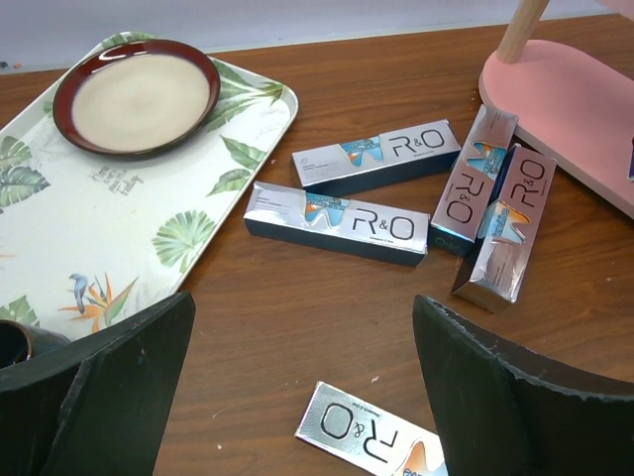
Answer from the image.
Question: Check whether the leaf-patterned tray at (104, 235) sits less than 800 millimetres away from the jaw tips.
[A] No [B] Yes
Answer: B

